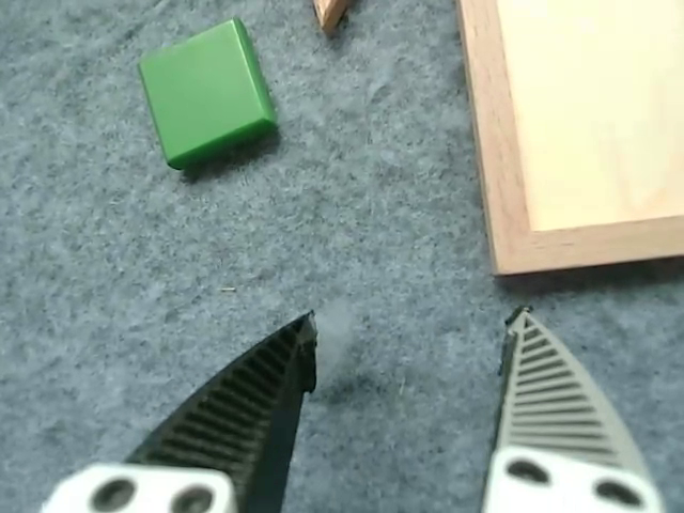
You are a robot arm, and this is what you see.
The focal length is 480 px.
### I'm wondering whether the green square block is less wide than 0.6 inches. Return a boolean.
False

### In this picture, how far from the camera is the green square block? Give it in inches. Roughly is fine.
6 inches

